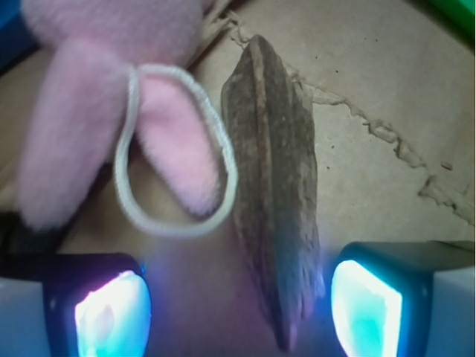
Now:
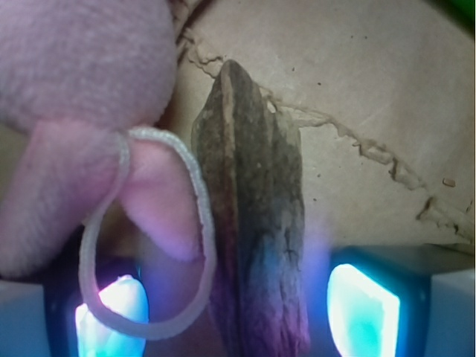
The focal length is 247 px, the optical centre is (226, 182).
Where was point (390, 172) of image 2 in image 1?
[394, 150]
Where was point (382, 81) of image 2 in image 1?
[389, 75]
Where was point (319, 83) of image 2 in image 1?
[337, 71]
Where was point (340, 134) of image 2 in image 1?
[352, 114]
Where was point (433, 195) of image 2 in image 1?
[432, 175]
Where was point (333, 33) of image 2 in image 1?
[350, 34]
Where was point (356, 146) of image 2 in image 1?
[366, 125]
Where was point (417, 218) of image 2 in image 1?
[418, 194]
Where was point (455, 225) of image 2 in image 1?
[453, 204]
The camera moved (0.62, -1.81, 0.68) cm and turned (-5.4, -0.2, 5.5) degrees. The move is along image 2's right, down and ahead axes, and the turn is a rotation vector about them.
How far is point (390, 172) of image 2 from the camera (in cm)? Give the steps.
In image 1: (394, 150)
Lens distortion: too large to triangulate
Depth ~ 6.1 cm
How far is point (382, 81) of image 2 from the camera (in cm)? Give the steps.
In image 1: (389, 75)
Lens distortion: too large to triangulate
Depth ~ 6.2 cm
